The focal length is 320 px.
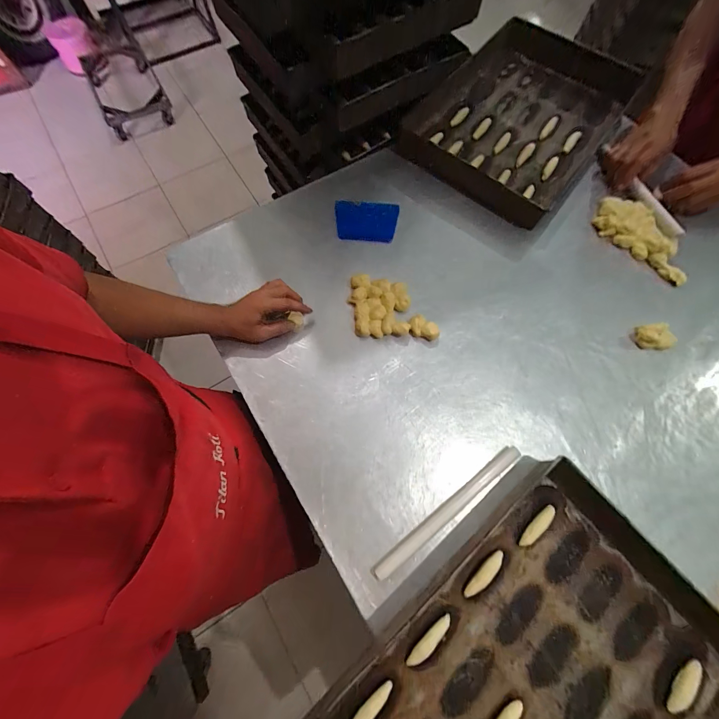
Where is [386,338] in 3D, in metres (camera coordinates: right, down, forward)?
(0.049, -0.038, 0.579)

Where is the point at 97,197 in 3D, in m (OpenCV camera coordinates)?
(-1.284, -0.795, 1.583)

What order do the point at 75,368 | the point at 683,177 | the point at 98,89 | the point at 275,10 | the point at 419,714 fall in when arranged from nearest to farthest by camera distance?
the point at 75,368, the point at 419,714, the point at 275,10, the point at 683,177, the point at 98,89

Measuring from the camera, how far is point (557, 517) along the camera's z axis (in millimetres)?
488

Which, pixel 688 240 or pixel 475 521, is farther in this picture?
pixel 688 240

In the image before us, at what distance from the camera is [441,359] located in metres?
0.575

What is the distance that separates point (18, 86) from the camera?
141.8 cm

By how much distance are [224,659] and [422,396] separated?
3.952 ft

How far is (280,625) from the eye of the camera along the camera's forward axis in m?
1.099

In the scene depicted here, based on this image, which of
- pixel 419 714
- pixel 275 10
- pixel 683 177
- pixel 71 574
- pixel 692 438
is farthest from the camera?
pixel 683 177

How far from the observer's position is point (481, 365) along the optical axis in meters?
0.570

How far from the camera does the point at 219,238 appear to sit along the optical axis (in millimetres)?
641

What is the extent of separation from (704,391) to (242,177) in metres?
1.864

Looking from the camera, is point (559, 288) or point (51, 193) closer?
point (559, 288)

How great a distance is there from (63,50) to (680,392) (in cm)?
247.2

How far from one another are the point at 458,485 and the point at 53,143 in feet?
7.313

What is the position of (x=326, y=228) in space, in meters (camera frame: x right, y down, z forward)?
(-0.066, -0.260, 0.641)

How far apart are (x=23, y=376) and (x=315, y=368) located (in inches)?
15.39

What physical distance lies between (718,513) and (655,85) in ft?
2.793

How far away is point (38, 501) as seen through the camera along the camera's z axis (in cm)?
17.7

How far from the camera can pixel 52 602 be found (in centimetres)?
18.0

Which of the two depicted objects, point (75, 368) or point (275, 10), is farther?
point (275, 10)

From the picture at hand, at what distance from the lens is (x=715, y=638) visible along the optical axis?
427 mm
